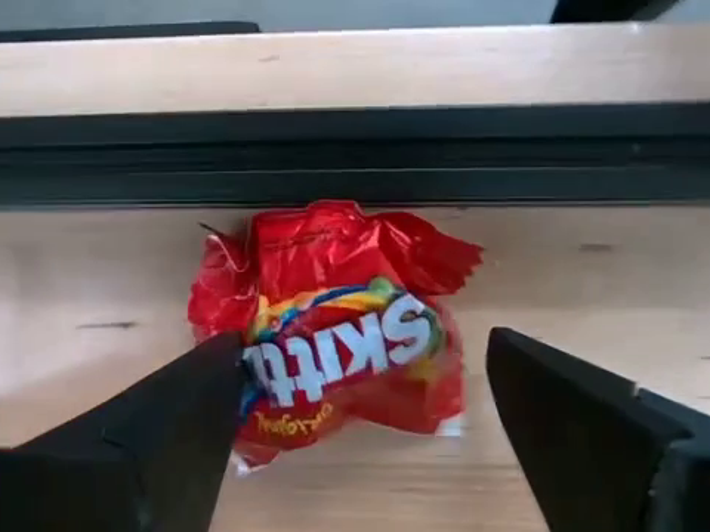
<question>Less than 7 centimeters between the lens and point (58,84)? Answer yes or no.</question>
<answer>No</answer>
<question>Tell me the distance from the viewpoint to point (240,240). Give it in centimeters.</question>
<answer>12.2 centimeters</answer>
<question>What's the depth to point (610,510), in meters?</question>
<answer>0.070 meters</answer>
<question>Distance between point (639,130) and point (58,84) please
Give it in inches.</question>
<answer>5.5 inches</answer>
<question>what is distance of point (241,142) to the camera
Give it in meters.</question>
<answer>0.109 meters</answer>
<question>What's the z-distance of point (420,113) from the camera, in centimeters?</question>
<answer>10.6 centimeters</answer>
